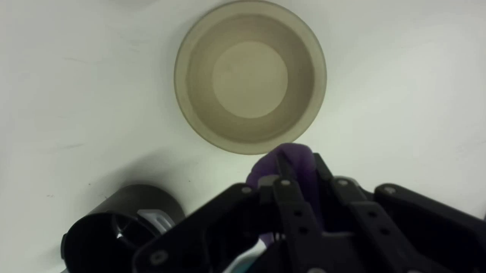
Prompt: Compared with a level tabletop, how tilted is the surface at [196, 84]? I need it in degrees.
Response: about 58 deg

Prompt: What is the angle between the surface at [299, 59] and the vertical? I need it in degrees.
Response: about 37 deg

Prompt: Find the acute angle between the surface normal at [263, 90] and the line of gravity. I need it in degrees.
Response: about 1 deg

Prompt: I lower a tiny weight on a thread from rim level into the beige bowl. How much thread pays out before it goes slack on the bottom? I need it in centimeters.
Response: about 4 cm

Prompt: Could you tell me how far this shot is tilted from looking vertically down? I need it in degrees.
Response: about 13 deg

